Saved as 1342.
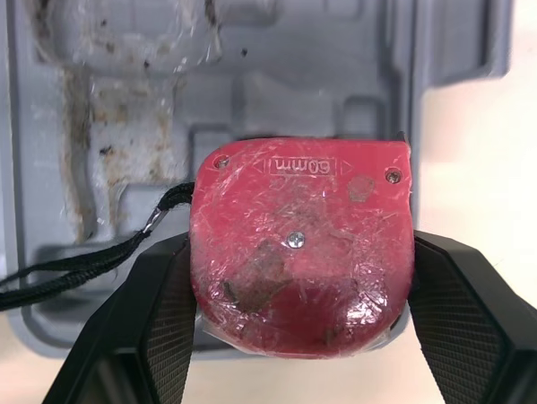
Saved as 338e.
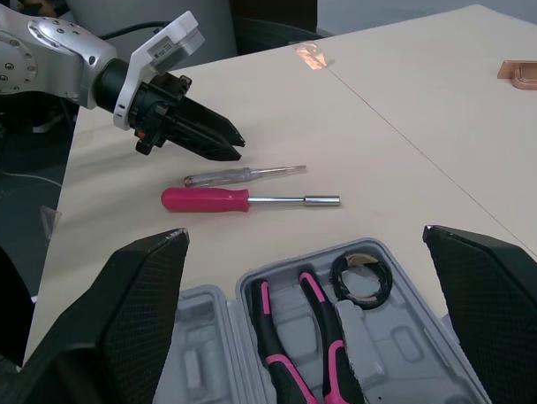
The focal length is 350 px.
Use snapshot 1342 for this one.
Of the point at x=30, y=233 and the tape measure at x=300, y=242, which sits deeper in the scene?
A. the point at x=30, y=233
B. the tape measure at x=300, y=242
A.

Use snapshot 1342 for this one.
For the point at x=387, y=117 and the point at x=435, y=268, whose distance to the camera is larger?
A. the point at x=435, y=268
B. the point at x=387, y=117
B.

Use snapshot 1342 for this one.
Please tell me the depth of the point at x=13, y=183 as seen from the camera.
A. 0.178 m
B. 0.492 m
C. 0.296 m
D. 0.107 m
D.

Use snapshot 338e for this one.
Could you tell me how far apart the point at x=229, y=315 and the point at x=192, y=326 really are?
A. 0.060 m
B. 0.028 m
B.

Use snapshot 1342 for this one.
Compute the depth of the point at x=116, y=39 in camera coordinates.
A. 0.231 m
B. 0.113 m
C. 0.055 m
B.

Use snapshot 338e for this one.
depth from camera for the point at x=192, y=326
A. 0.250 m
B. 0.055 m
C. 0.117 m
A.

